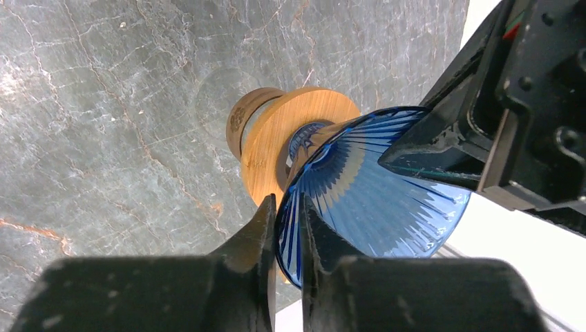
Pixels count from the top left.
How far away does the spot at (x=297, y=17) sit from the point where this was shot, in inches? Roughly 12.4 inches.
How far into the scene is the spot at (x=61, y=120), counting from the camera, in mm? About 246 millimetres.
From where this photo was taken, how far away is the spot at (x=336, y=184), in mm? Roughly 185 millimetres from the viewpoint.
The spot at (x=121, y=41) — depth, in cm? About 24.5 centimetres from the camera.
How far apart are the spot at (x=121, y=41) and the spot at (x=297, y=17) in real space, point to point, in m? I get 0.172 metres.
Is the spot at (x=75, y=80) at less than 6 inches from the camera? No
